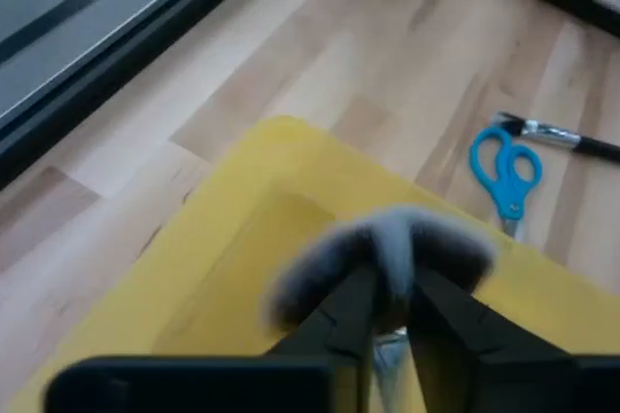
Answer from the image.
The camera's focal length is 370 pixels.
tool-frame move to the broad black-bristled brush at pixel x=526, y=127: 4.9 inches to the right, 0.6 inches up and 8.1 inches forward.
